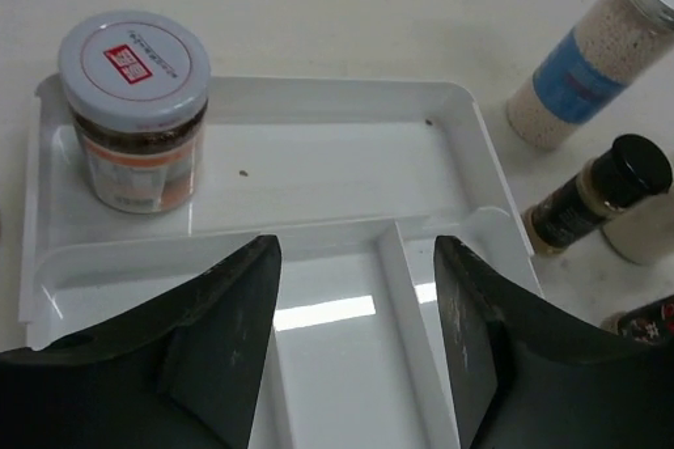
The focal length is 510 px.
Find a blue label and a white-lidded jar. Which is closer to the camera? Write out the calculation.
Blue label: pixel (571, 88), depth ≈ 36.9 cm
White-lidded jar: pixel (135, 71), depth ≈ 21.9 cm
Depths: 21.9 < 36.9
Closer to the camera: white-lidded jar
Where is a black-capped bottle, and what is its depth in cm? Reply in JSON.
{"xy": [632, 173], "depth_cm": 28.7}
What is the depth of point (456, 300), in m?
0.12
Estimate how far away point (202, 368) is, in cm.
9.0
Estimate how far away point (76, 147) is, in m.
0.29
